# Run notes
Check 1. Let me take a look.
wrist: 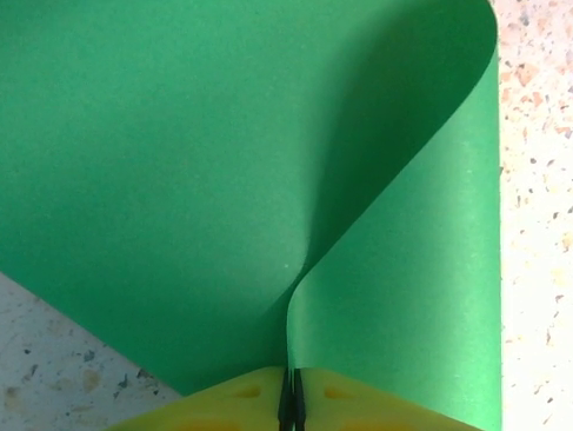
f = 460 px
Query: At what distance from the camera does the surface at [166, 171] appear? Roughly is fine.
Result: 8 cm.
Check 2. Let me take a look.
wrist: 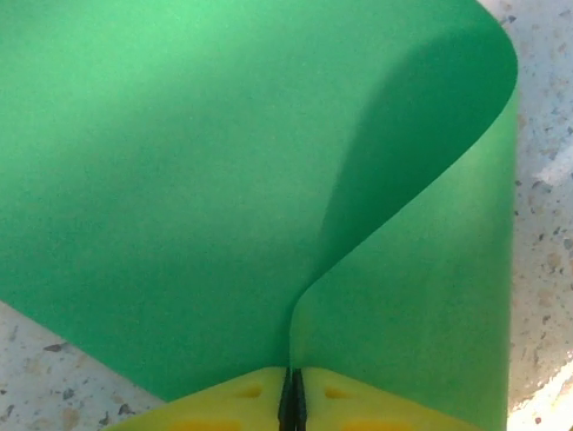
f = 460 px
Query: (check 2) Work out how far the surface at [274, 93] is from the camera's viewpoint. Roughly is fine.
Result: 9 cm.
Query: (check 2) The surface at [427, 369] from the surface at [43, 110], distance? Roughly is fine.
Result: 9 cm.
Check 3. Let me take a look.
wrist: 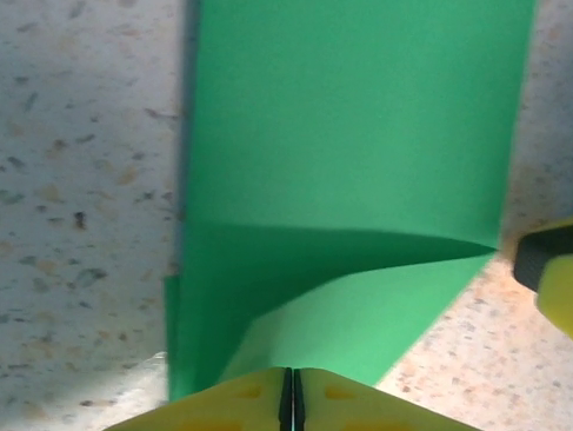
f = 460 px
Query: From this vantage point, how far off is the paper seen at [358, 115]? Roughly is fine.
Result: 11 cm.
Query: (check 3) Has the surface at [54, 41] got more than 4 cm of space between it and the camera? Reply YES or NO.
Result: YES.
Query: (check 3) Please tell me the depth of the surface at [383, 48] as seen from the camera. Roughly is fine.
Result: 11 cm.
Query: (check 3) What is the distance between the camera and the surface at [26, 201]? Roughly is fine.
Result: 9 cm.
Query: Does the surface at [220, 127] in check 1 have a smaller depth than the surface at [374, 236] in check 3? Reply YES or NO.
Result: YES.
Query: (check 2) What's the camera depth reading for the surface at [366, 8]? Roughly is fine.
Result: 9 cm.
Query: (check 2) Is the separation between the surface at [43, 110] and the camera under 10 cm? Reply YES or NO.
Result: YES.
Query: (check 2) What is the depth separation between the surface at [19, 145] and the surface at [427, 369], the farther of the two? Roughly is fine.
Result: 2 cm.
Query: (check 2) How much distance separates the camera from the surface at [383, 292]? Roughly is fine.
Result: 10 cm.
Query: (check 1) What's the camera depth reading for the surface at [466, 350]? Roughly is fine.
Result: 10 cm.
